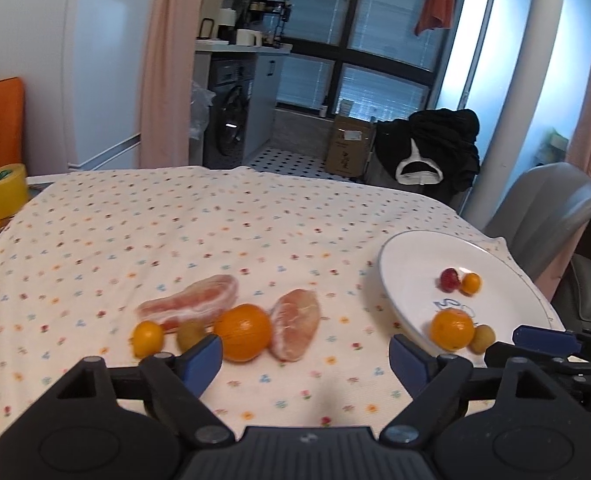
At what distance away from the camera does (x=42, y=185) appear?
39.3cm

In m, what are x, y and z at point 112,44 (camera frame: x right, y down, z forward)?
(-0.556, -0.605, 0.735)

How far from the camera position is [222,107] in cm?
164.3

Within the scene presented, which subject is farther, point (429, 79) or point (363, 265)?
point (429, 79)

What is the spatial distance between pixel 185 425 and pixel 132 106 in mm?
1172

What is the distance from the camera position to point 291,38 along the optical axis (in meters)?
2.434

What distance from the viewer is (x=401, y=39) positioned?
2.239 metres

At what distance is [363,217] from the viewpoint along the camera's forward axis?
1.485 ft

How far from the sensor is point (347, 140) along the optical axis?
242.2cm

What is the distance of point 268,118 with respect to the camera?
2.607 m

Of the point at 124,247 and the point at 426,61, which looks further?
the point at 426,61

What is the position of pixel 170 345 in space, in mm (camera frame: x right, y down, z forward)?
(-96, 79, 225)

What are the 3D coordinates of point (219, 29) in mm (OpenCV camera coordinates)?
(-500, -1379, 1752)

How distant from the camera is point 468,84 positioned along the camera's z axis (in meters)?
1.586

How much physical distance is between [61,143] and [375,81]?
248.6 cm

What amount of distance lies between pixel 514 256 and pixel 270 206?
3.414 feet

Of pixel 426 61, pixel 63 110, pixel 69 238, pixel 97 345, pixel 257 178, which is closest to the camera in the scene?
pixel 97 345

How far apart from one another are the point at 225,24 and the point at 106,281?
6.806 feet

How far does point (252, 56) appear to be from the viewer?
1.790 meters

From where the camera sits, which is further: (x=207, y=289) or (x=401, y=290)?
(x=401, y=290)

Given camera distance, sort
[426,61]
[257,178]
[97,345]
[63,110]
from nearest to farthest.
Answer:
1. [97,345]
2. [257,178]
3. [63,110]
4. [426,61]

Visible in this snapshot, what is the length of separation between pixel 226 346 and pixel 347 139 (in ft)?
7.907

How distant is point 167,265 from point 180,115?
1.060 metres
